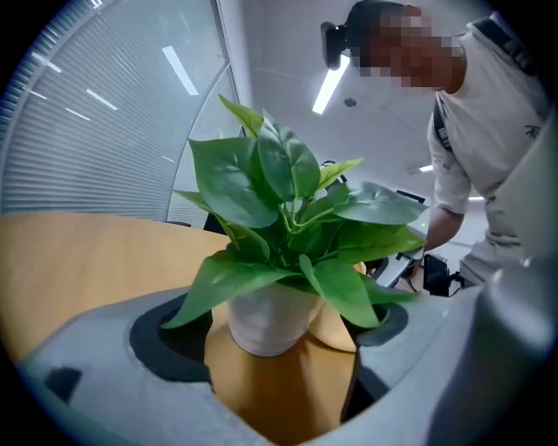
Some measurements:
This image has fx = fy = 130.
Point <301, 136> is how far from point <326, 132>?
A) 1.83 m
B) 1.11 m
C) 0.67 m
C) 0.67 m
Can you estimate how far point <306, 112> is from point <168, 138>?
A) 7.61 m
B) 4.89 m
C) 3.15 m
C) 3.15 m
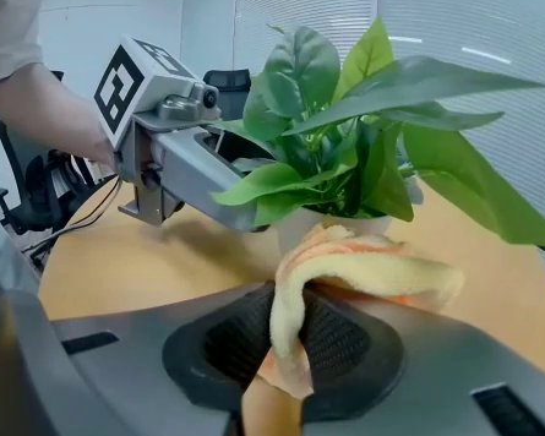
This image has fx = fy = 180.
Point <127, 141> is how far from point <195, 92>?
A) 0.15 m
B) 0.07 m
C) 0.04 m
B) 0.07 m
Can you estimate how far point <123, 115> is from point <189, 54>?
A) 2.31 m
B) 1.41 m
A) 2.31 m
